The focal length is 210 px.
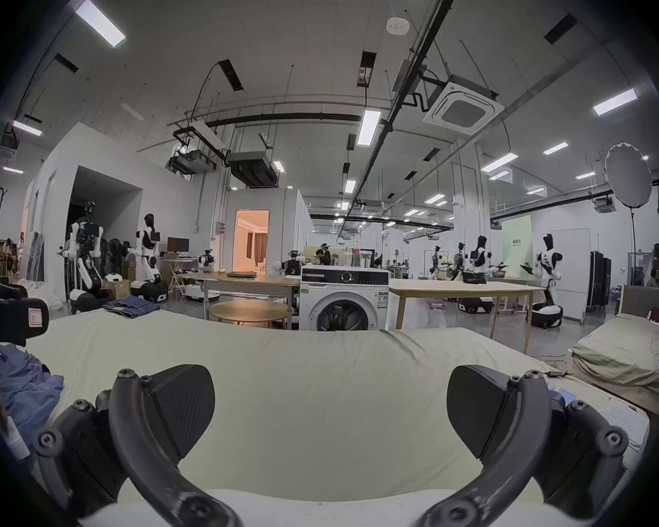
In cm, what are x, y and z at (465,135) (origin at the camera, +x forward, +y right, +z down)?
(492.3, 439.6, -415.5)

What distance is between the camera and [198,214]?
5350 mm

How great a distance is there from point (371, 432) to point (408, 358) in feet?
1.255

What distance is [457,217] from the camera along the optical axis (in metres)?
5.938

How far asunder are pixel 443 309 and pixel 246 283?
4010 mm

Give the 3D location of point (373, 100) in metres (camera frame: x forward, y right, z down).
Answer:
(3.812, 1.029, -3.818)

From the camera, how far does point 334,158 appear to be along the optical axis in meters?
7.907

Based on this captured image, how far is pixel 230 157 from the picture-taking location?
4595mm

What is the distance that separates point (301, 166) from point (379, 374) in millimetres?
9334

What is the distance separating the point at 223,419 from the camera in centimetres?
29.8

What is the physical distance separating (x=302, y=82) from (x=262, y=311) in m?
5.230

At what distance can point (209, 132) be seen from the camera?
3.253 meters

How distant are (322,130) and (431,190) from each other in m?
5.071

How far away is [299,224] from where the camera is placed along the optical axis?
276.86 inches

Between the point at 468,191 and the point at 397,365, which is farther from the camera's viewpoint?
the point at 468,191

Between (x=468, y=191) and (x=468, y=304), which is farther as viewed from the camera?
(x=468, y=191)

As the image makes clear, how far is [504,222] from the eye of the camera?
397.6 centimetres

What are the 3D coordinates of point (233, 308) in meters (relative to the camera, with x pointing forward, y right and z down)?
(1.725, -0.862, 0.402)

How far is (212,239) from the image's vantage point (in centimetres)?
551.3

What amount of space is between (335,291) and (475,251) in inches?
145.46

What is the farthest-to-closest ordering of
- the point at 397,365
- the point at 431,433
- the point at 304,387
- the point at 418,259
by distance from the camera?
1. the point at 418,259
2. the point at 397,365
3. the point at 304,387
4. the point at 431,433

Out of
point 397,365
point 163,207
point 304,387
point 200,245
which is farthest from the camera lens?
point 200,245

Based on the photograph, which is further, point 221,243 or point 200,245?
point 221,243
